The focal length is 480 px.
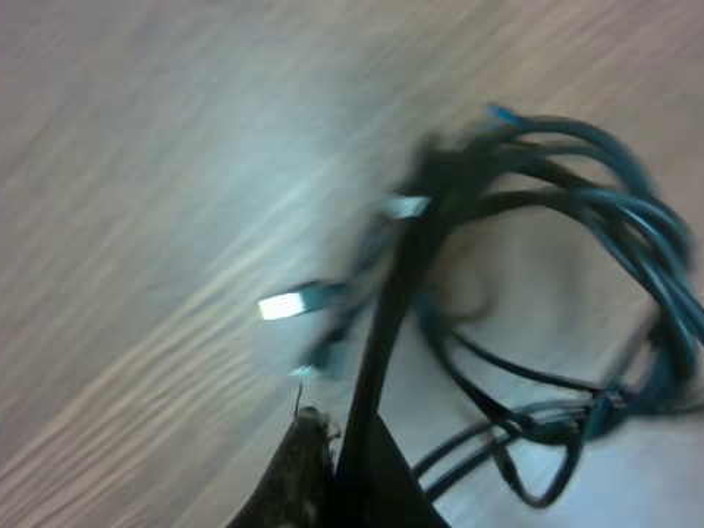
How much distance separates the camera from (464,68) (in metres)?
0.248

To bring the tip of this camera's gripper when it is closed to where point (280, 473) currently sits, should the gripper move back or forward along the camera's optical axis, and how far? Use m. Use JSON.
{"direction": "back", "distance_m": 0.026}

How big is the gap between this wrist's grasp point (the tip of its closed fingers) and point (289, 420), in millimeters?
187

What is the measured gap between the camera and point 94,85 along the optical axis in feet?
0.820

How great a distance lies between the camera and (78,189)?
0.841 feet

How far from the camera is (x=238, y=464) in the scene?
27.4 centimetres

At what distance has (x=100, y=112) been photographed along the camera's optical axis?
0.826 ft

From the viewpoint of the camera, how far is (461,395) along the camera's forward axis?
0.878 ft

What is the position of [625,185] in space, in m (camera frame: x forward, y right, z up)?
(0.253, 0.147, 0.042)

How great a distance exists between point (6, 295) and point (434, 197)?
243 mm

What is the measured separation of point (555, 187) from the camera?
253 millimetres

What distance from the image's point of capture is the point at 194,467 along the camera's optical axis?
0.899 ft

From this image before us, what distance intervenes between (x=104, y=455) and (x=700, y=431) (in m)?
0.342

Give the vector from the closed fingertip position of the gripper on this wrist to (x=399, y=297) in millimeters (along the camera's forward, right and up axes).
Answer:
(166, 26, 16)

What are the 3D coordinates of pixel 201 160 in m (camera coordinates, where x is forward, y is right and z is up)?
(0.254, -0.080, 0.055)

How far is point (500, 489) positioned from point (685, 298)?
149 mm

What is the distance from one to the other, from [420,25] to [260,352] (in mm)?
195

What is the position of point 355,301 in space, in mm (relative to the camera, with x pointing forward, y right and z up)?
(262, 2, -21)

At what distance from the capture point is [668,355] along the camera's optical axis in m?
0.267

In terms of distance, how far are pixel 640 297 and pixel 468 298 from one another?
95mm

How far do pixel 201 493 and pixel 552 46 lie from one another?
31.4cm

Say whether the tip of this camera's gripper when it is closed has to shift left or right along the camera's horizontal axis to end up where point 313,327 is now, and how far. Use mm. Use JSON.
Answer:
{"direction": "left", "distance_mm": 22}
